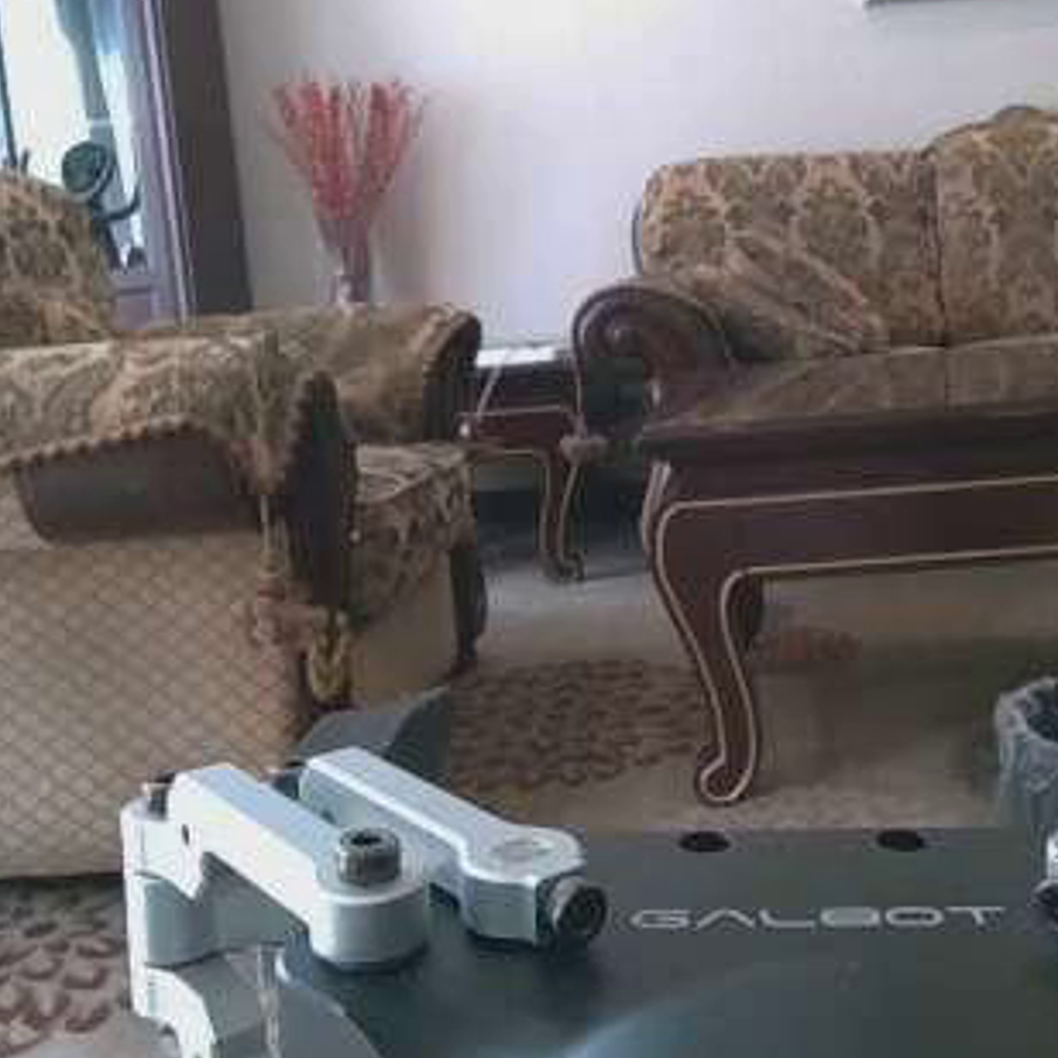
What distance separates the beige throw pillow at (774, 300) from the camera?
297.3 centimetres
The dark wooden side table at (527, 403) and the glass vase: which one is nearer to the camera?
the dark wooden side table
